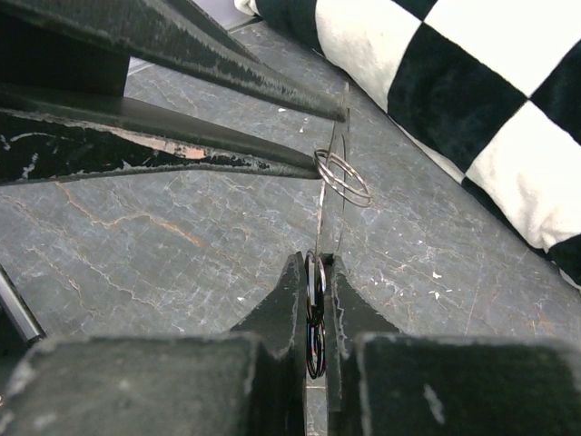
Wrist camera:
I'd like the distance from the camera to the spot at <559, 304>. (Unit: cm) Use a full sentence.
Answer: The spot at <559, 304> appears at a camera distance of 44.3 centimeters.
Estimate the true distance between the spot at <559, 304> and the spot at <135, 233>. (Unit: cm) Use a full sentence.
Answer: The distance from the spot at <559, 304> to the spot at <135, 233> is 50.2 centimeters.
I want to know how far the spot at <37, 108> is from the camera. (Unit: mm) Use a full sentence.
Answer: The z-distance from the camera to the spot at <37, 108> is 85 millimeters.
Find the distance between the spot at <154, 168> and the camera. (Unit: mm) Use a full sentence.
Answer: From the lens, the spot at <154, 168> is about 101 millimeters away.
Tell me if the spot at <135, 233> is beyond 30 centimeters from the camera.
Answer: yes
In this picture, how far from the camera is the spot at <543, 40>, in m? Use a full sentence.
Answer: The estimated depth of the spot at <543, 40> from the camera is 0.391 meters.
